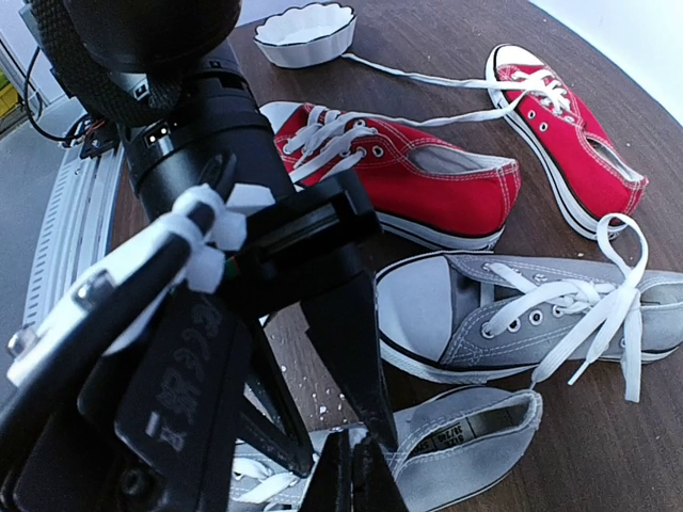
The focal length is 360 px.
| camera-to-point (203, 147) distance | 4.6 inches |
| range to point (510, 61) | 12.7 inches |
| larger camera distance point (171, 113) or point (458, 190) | point (458, 190) |
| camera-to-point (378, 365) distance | 4.5 inches |
